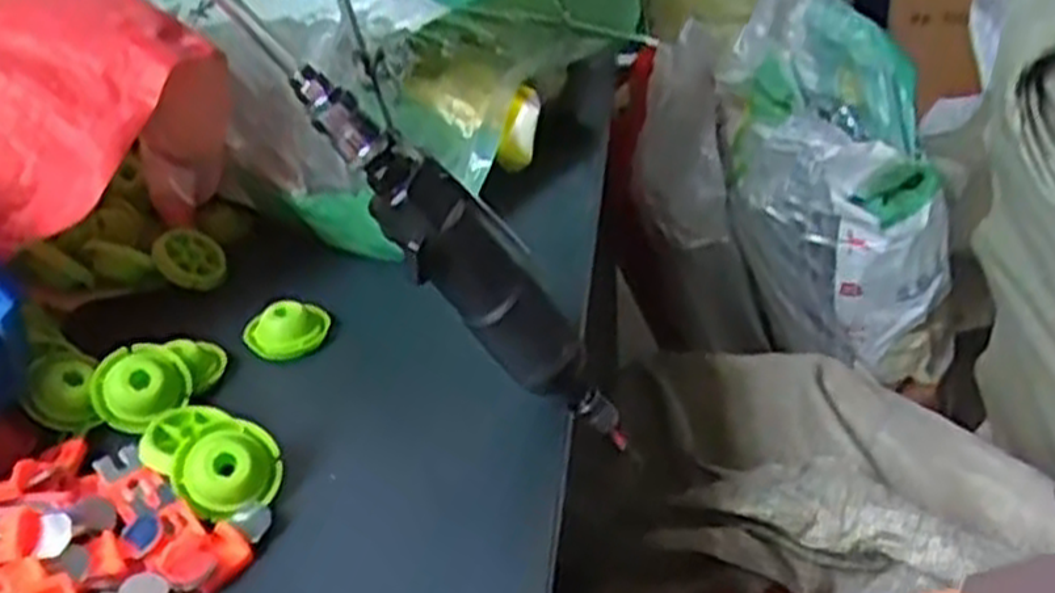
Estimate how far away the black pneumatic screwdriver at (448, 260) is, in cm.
49.9
